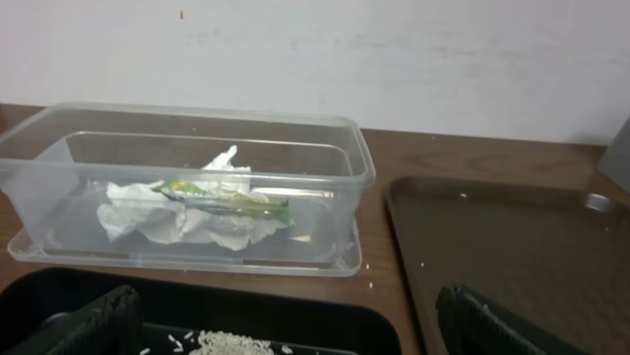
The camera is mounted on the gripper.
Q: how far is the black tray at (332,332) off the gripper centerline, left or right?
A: right 0.032 meters
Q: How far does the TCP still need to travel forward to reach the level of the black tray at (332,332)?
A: 0.105 meters
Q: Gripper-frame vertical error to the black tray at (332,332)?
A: down 0.137 meters
